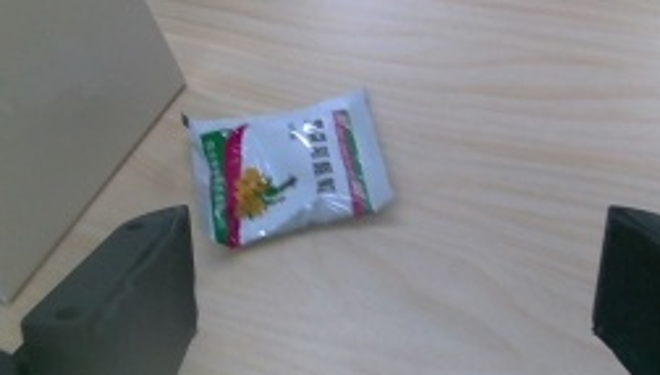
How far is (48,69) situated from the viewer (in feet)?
0.69

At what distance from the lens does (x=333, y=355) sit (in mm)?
182

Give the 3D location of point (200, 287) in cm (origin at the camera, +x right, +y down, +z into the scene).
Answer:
(-4.7, 3.6, 20.8)

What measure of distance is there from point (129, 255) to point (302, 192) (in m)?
0.14

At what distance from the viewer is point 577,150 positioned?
0.695ft

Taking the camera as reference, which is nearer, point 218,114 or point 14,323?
point 14,323

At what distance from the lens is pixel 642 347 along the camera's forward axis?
3.38 inches

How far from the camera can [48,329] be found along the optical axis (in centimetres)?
6.6

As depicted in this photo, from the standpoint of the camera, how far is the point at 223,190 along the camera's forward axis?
0.22 meters

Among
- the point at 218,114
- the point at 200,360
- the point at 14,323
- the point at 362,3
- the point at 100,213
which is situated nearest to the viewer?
the point at 200,360

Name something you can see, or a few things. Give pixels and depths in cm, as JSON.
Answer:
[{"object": "sachet", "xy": [289, 166], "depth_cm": 22.6}]

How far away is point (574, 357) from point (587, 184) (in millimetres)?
66

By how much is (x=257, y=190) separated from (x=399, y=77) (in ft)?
0.28

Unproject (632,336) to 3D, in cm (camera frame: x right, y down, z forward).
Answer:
(4.8, 2.4, 8.8)

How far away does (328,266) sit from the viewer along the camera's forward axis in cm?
20.2

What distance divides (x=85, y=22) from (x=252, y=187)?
8.9 cm

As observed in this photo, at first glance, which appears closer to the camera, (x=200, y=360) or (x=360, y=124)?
(x=200, y=360)

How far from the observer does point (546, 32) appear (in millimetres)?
255
